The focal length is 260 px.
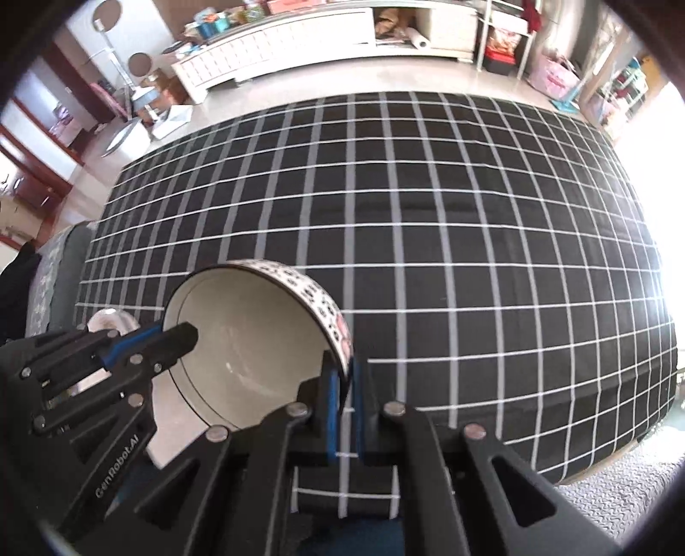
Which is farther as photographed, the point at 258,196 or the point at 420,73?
the point at 420,73

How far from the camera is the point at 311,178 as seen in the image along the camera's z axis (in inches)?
11.56

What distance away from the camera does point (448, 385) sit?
0.213 metres

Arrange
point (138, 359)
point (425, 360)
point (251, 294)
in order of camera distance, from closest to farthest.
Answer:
point (138, 359), point (251, 294), point (425, 360)

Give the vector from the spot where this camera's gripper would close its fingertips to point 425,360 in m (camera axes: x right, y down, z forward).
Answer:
(0.072, 0.028, 0.093)

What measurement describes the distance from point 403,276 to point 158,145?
1595 mm

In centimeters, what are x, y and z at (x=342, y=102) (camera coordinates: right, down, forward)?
(-0.3, -29.2, 33.2)

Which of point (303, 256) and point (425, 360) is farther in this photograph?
point (303, 256)

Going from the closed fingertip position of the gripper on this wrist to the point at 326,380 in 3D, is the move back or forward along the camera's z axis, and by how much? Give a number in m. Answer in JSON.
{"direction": "back", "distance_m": 0.040}

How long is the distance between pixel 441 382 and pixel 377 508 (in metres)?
0.141

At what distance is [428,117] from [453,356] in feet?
1.047

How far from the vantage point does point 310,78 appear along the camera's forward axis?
996 mm

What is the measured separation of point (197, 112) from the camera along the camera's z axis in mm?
1074

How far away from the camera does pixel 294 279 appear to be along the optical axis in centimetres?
10.7

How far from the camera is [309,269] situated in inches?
10.30

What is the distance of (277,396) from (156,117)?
5.766 ft

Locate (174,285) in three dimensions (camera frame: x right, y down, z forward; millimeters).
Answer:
(-213, -5, 280)

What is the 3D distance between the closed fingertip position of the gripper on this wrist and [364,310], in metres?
0.116

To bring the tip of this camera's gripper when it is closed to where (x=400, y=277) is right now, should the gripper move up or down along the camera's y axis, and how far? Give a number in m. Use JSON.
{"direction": "up", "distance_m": 0.047}

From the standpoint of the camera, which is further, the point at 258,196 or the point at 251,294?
the point at 258,196

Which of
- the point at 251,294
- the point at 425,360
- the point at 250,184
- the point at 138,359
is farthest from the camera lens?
the point at 250,184

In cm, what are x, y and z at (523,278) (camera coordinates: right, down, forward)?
(18.8, -1.2, 22.8)

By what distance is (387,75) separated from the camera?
939 mm

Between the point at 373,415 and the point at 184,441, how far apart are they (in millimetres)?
273

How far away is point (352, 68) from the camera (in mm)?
986

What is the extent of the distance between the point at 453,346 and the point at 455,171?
0.671 ft

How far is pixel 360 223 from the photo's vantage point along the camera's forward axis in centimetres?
26.8
